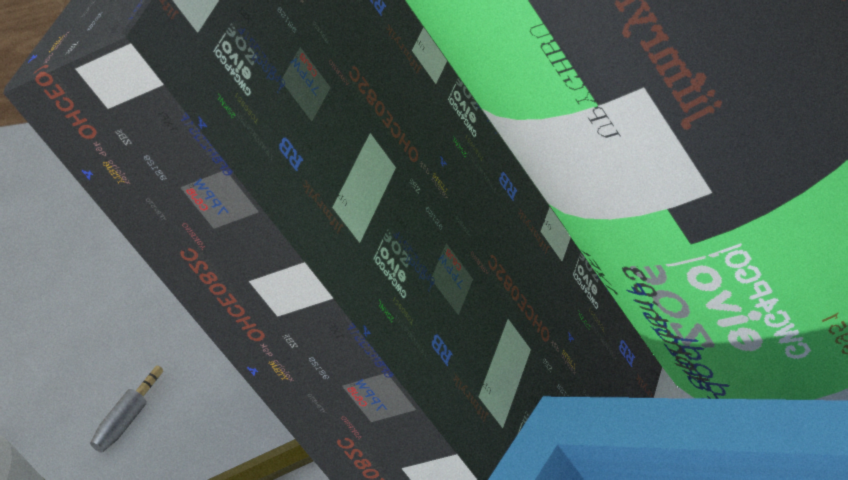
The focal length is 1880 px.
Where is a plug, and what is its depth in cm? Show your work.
Location: (123, 413)
Endpoints: (95, 448), (160, 367)
Span in pixels = √((160 - 95)² + (448 - 367)²) = 104 px
Physical span ≈ 3.8 cm
Distance from the camera = focal length · physical span / span in pixels = 1880 · 3.8 / 104 = 68.7 cm
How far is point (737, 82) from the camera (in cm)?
34.9
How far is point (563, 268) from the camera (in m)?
0.471
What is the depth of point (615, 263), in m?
0.387
